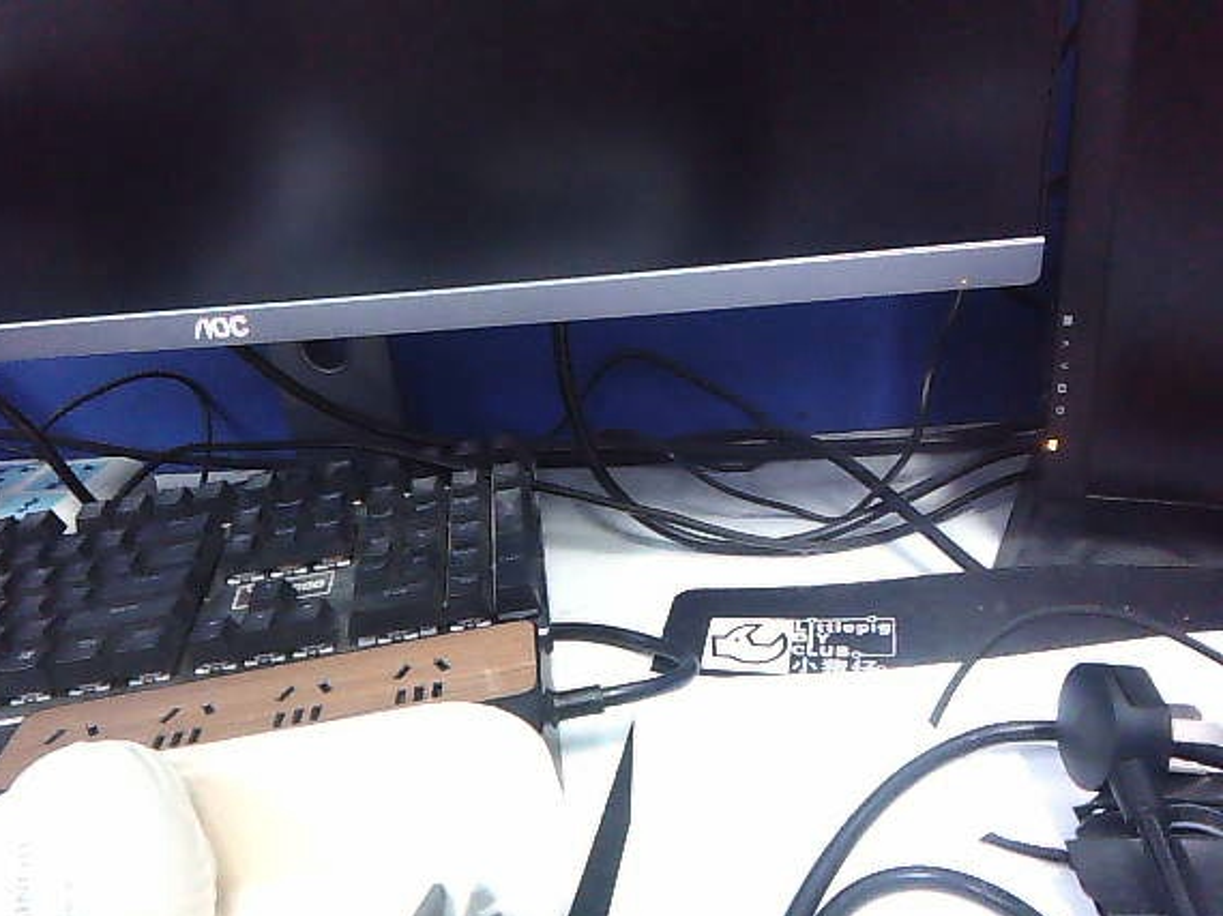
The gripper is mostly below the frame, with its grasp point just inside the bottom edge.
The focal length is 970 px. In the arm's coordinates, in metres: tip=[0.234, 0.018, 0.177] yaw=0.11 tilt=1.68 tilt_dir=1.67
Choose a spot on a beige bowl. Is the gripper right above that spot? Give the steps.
Beige bowl: pixel (355, 824)
Going straight down, the gripper lands: below the picture
Error right in the picture ≈ -0.071 m
Error up in the picture ≈ 0.158 m
Picture right, in the arm's axes = (cos(yaw), sin(yaw)) = (cos(0.11), sin(0.11)) = (0.994, 0.110)
Picture up, in the arm's axes = (-sin(yaw), cos(yaw)) = (-0.110, 0.994)
Move = error right × picture right + error up × picture up = -0.071 × (0.994, 0.110) + 0.158 × (-0.110, 0.994) = (-0.088, 0.149) m
Goal = tip + move = (0.234, 0.018) + (-0.088, 0.149) = (0.146, 0.167) m
Length of the move = √((-0.088)² + 0.149²) = 0.173 m
Lined up (within 0.02 m)? 0.173 ≥ 0.02, so no
